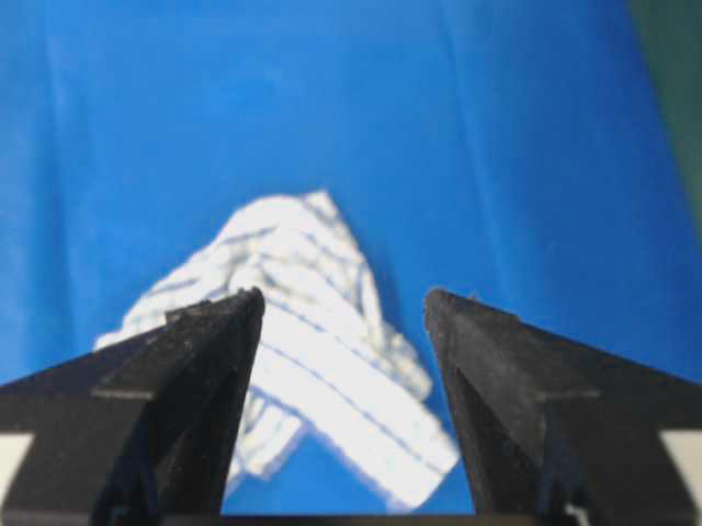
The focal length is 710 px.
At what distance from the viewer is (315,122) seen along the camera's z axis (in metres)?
0.50

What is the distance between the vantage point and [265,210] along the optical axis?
0.47m

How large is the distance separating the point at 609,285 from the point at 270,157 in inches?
9.90

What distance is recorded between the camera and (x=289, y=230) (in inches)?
18.48

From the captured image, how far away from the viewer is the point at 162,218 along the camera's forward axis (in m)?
0.46

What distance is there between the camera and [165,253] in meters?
0.46

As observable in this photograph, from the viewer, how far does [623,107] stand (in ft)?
1.74

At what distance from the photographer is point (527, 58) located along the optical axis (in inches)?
20.88

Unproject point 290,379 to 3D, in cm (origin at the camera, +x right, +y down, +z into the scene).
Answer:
(-3.6, 6.8, 45.1)

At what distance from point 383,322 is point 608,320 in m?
0.16

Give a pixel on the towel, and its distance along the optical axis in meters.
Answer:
(319,329), 0.458 meters

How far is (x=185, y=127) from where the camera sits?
478mm

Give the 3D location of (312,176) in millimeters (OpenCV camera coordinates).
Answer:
(-24, -66, 488)

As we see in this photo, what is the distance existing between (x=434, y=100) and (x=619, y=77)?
146 mm

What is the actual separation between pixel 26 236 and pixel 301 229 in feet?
0.56
